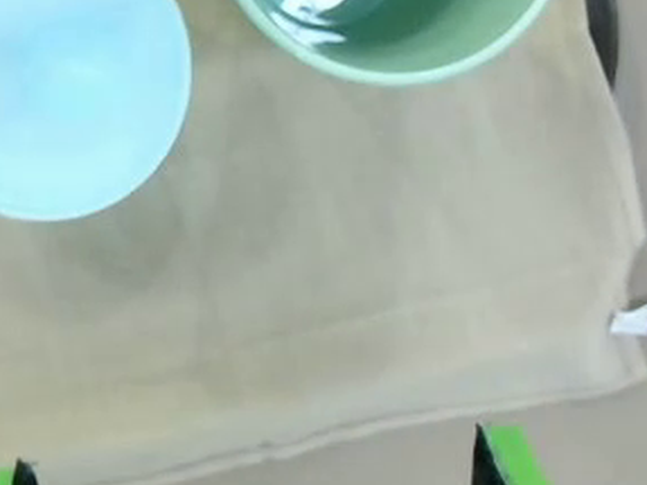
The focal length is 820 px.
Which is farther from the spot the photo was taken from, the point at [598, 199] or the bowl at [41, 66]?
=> The point at [598, 199] is the more distant one.
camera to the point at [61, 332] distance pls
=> It's roughly 35.2 cm from the lens.
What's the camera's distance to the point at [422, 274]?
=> Looks like 37.8 cm.
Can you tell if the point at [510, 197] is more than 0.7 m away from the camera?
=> No
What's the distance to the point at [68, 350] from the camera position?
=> 35.5 cm.
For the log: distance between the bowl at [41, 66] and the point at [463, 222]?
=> Looks like 19.7 cm.
